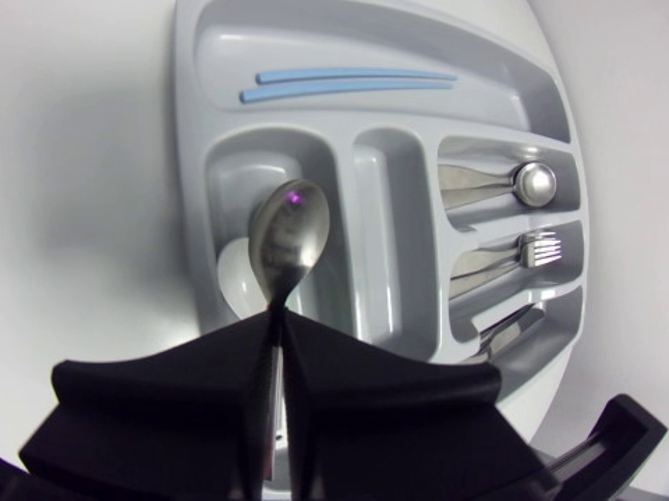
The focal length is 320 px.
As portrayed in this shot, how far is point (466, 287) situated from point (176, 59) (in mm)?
237

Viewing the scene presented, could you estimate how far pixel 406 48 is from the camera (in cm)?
19.2

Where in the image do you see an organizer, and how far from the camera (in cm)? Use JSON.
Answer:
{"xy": [386, 221], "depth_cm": 17.7}

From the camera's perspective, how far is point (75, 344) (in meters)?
0.116

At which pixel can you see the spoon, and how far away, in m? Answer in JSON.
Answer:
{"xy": [287, 233], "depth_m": 0.109}

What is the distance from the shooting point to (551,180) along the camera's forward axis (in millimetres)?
263

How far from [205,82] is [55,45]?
0.101 m

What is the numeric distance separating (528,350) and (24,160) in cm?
40.1

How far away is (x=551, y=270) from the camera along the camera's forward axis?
275 millimetres

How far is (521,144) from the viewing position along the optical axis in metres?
0.194

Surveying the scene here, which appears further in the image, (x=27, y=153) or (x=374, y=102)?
(x=374, y=102)

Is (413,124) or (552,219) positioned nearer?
(413,124)

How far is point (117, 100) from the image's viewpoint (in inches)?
4.74

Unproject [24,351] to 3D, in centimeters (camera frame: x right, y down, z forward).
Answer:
(-15.9, 5.8, 10.0)

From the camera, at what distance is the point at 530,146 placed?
0.203 m

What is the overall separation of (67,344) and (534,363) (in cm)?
34.3

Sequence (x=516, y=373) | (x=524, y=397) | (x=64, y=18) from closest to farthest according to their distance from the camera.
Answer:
1. (x=64, y=18)
2. (x=516, y=373)
3. (x=524, y=397)

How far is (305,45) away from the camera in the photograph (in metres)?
0.165

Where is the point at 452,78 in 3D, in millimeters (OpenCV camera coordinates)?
(106, -142, 228)
